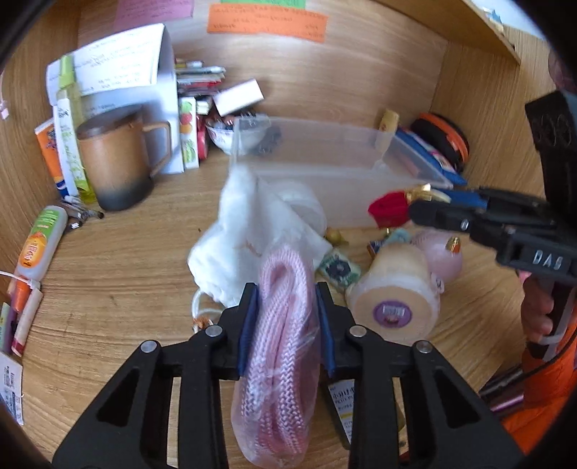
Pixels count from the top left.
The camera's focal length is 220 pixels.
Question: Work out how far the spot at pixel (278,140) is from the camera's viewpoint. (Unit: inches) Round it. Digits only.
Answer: 12

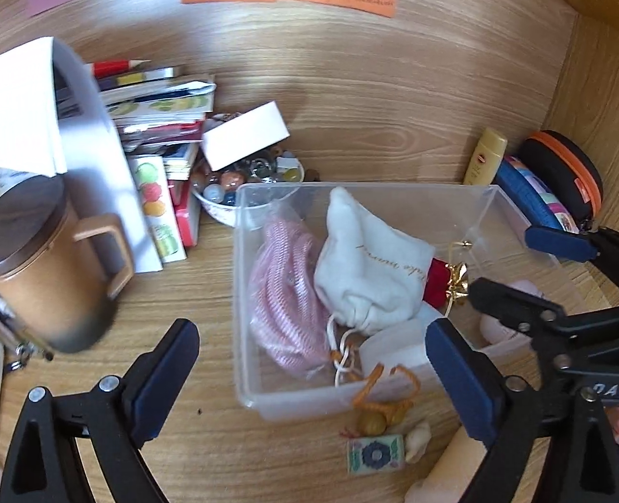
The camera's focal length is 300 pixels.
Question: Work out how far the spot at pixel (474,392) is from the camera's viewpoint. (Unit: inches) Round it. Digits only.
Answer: 3

